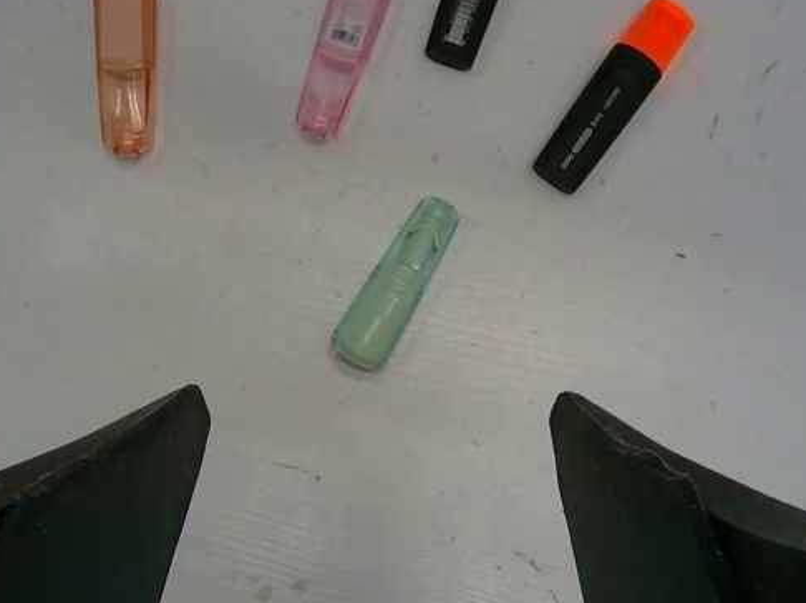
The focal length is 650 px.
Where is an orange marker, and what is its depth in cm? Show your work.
Position in the image: (128, 52)
Edges: (95, 43), (156, 43)
Span in pixels = 156 - 95 = 61 px
Physical span ≈ 2.7 cm
Distance from the camera = focal length × physical span / span in pixels = 650 × 2.7 / 61 = 28.8 cm
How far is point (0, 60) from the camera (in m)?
0.301
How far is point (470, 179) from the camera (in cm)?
31.0
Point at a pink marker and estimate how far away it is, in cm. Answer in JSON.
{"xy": [342, 35], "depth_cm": 29.9}
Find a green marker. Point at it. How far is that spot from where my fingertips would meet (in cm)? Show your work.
Where the fingertips would meet: at (377, 407), depth ≈ 14.9 cm
Green marker: at (397, 282), depth ≈ 29.0 cm
Ahead = object depth - fingertip depth = 29.0 - 14.9 = 14.1 cm
Right of the fingertips ≈ 0.3 cm
Down from the fingertips ≈ -4.0 cm
Total distance = √(ahead² + right² + down²) = √(14.1² + 0.3² + (-4.0)²) = 14.7 cm
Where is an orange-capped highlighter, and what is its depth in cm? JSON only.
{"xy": [612, 93], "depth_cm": 30.3}
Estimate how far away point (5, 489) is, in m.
0.087
